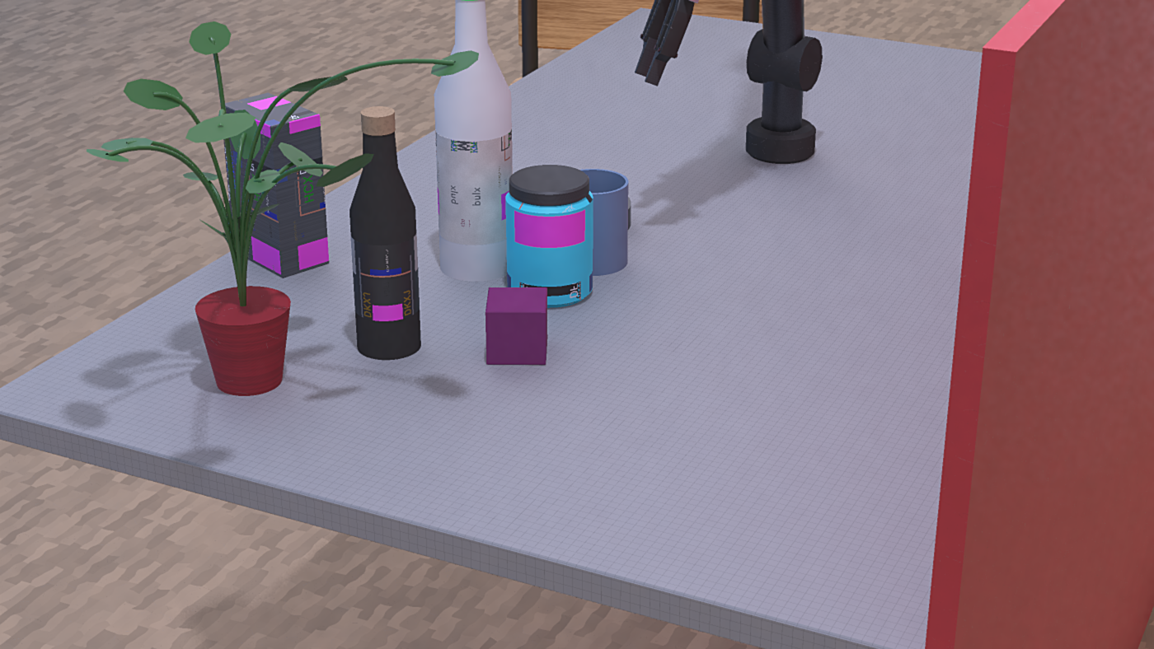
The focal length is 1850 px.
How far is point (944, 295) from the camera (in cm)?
184.1
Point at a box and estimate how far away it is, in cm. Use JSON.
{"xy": [298, 198], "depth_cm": 186.0}
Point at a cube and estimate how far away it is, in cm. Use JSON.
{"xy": [516, 326], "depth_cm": 168.4}
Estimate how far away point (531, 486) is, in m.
1.50
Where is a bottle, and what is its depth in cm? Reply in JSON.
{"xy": [384, 247], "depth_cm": 166.3}
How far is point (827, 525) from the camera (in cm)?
144.7
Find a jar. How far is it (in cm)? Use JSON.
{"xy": [550, 232], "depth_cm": 177.5}
